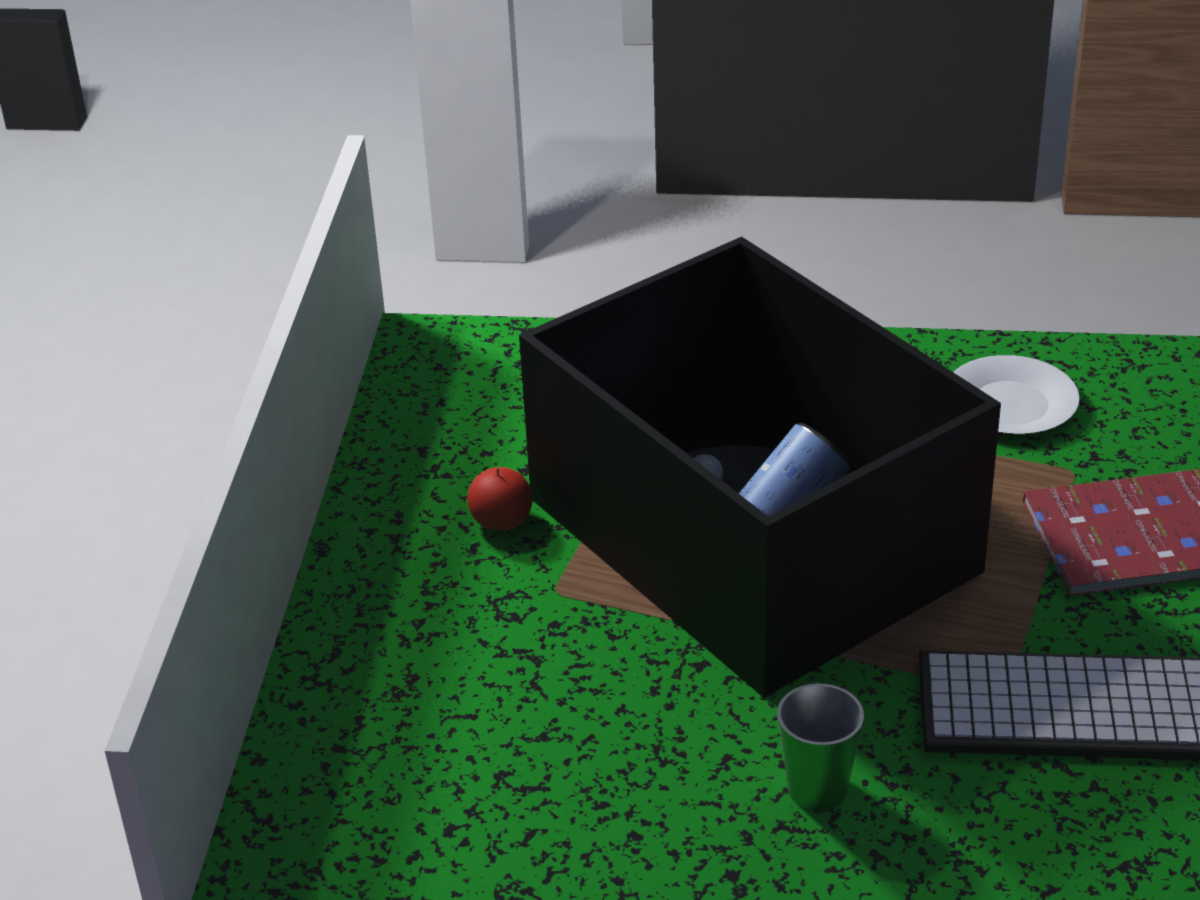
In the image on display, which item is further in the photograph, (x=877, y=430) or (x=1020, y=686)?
(x=877, y=430)

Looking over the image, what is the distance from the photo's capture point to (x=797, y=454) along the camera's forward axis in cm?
221.9

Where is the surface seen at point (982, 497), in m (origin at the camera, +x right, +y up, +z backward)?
(0.387, -0.048, -2.154)

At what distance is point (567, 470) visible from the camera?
224.7cm

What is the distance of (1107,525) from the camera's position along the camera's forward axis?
2257mm

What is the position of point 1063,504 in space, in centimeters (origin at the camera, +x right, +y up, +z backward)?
(49.8, -5.9, -228.7)

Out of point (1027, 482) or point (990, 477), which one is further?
point (1027, 482)

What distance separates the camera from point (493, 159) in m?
3.936

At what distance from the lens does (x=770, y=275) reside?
7.601 feet

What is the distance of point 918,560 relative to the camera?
213.9 centimetres

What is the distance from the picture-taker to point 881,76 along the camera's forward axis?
159.22 inches

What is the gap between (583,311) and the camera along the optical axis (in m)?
2.245

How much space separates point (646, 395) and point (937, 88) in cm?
188.7

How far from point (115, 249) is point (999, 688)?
8.413ft

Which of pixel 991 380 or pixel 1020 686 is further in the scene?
pixel 991 380

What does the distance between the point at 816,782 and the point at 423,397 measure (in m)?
0.788

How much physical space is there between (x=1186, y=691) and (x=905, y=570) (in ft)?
0.964
